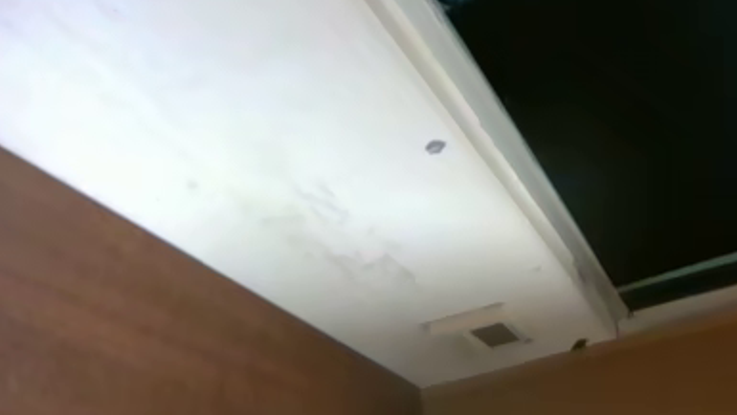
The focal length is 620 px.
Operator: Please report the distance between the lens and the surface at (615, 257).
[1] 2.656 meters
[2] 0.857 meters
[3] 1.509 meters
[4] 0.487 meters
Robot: 2
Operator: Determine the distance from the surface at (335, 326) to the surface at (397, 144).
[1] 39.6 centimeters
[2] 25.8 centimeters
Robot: 1
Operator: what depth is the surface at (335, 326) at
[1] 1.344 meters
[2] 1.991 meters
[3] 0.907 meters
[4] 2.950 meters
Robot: 3
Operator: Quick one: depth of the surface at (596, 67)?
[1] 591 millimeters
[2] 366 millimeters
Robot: 1
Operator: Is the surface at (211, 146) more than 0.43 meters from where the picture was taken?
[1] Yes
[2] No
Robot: 1
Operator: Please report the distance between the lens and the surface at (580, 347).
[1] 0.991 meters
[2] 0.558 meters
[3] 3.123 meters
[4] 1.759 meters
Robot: 1
